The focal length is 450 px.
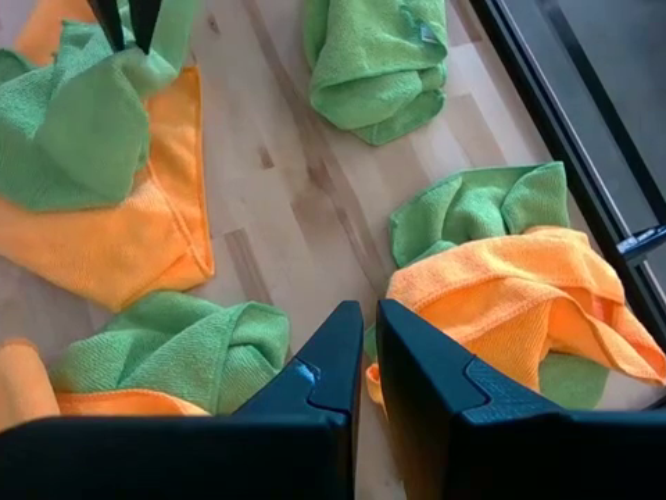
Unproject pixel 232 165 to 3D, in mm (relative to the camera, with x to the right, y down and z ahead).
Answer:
(-87, -73, 389)

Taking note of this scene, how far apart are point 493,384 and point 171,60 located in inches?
14.02

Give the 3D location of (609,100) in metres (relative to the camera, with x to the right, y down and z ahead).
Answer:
(1.018, -0.548, 1.634)

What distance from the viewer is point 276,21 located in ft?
1.426

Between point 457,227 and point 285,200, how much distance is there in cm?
15.3

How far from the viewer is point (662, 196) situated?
1.569 meters

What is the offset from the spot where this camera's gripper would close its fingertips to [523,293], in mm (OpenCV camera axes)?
(123, 13, 205)

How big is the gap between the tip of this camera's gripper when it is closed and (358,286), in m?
0.274

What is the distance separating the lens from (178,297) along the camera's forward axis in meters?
0.339

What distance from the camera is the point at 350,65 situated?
38.4cm

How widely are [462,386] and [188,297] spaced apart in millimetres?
305

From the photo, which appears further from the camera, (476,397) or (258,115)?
(258,115)

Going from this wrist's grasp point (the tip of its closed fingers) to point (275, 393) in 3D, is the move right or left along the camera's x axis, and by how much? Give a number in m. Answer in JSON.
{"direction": "left", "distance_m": 0.019}

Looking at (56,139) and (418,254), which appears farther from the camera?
(418,254)

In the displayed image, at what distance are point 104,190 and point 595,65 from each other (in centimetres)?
188.5

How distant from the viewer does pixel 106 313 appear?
1.115 ft

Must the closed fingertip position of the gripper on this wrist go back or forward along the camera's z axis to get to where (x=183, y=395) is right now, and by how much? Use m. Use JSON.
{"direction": "forward", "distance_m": 0.185}

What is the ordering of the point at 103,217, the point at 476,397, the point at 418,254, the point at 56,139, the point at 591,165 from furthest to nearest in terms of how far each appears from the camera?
the point at 591,165 > the point at 418,254 > the point at 103,217 > the point at 56,139 > the point at 476,397

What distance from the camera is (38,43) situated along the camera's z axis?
37.6 centimetres

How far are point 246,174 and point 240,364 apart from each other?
166mm

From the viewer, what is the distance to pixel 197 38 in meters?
0.415

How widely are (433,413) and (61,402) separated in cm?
28.6

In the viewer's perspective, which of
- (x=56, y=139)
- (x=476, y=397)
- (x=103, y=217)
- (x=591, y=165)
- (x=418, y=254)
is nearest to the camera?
(x=476, y=397)

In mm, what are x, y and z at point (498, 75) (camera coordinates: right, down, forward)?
(174, -183, 469)

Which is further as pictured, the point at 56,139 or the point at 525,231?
the point at 525,231

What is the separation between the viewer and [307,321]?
0.367 m

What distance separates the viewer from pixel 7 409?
0.823 ft
